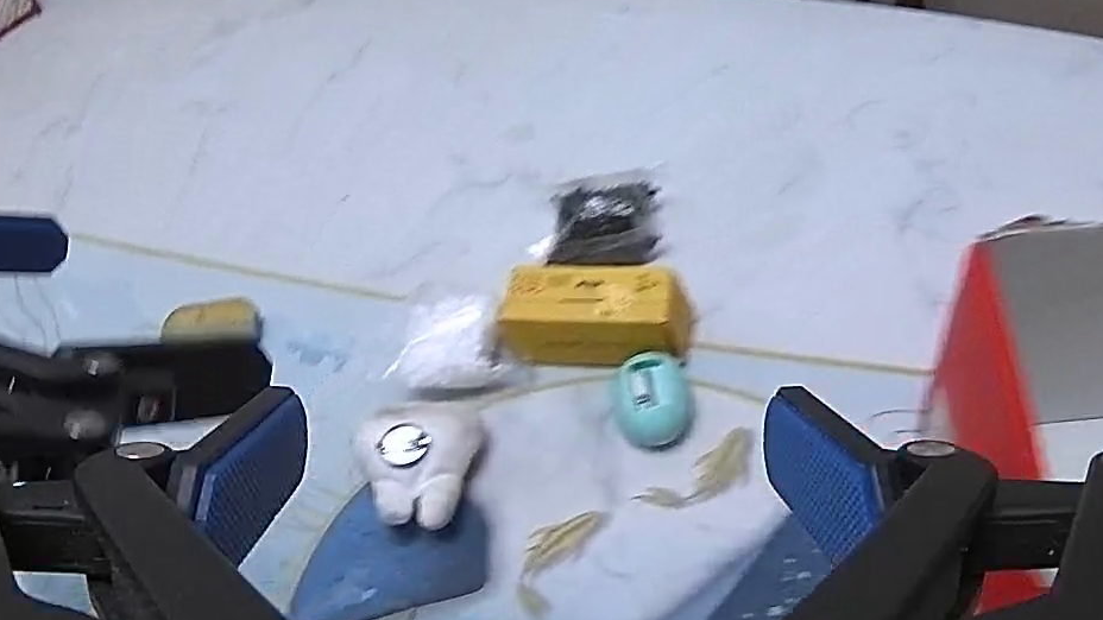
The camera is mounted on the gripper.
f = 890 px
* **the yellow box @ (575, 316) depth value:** 36.1 cm
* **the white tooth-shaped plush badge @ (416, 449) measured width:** 4.4 cm
